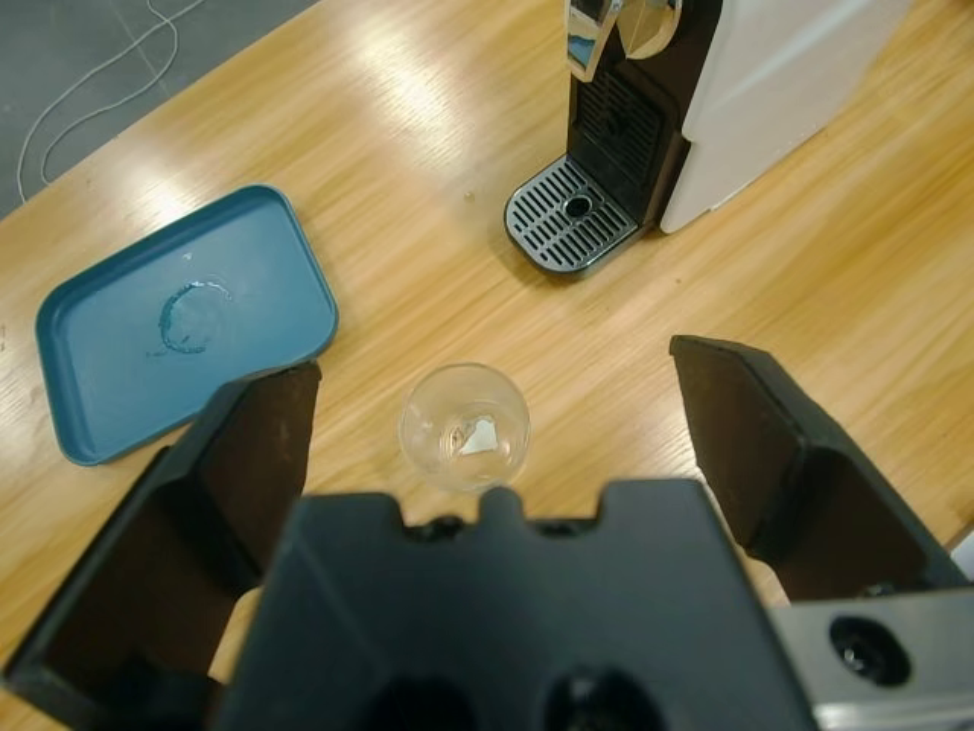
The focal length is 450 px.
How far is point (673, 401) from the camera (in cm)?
31.7
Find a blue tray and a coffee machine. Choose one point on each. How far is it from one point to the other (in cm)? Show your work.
Blue tray: pixel (221, 297), depth ≈ 37.1 cm
Coffee machine: pixel (694, 92), depth ≈ 21.4 cm
Gap in the image plane ≈ 32.7 cm
Depth gap = 37.1 − 21.4 = 15.7 cm
Total distance = √(gap in the image plane² + depth gap²) = √(32.7² + 15.7²) = 36.3 cm
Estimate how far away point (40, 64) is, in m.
1.581
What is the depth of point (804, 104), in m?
0.286
